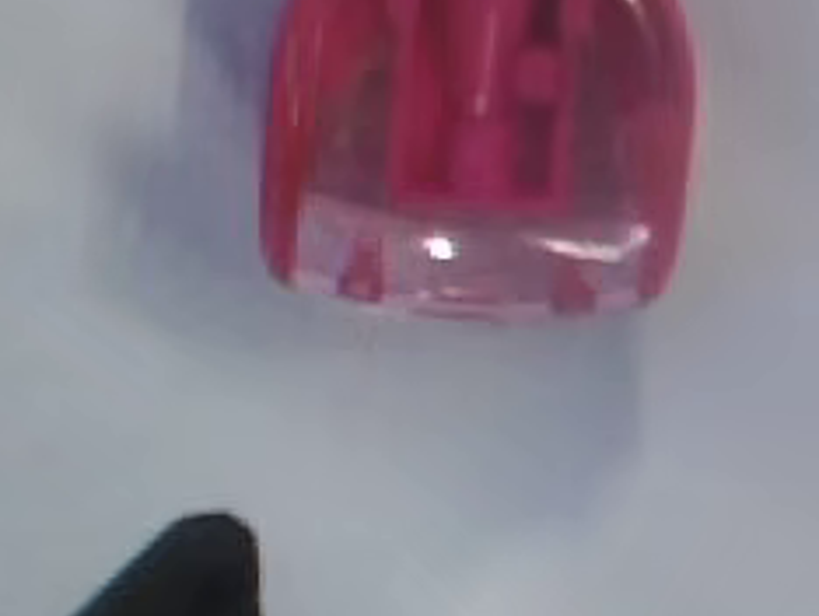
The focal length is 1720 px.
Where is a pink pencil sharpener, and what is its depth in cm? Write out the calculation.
Pixel: (481, 89)
Edges: (272, 69), (694, 99)
Size in the image = √((694 - 272)² + (99 - 69)²) = 423 px
True size ≈ 3.5 cm
Distance from the camera = focal length · true size / size in the image = 1720 · 3.5 / 423 = 14.2 cm
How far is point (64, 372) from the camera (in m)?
0.163
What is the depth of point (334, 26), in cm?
14.1
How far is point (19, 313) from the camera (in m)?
0.161
